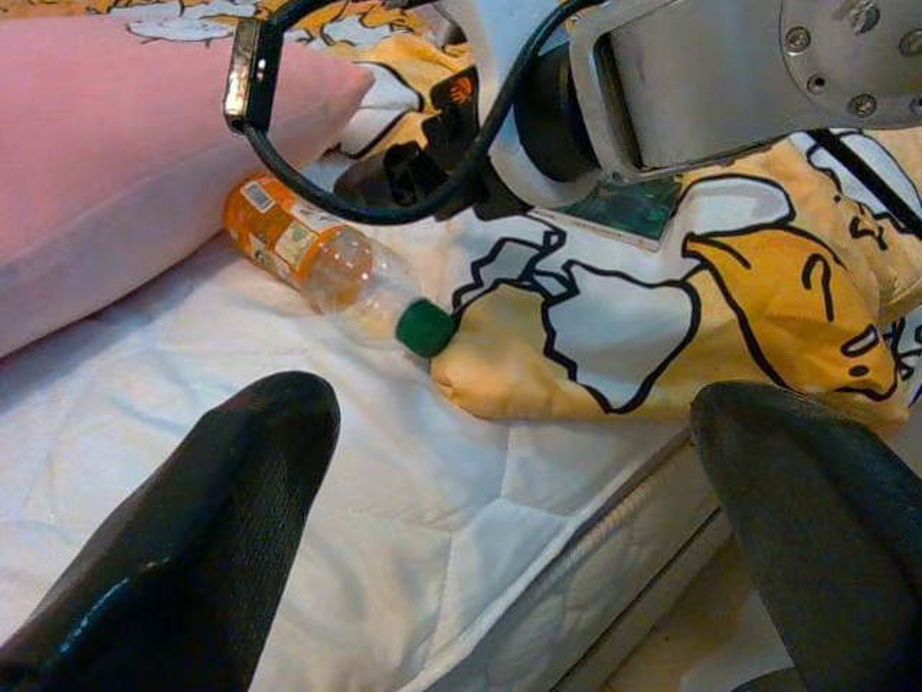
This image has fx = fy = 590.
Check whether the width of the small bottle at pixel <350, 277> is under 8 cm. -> Yes.
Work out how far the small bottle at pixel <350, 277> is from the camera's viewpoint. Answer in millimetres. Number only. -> 356
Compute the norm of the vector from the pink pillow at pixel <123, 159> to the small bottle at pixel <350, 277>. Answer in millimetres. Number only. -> 137
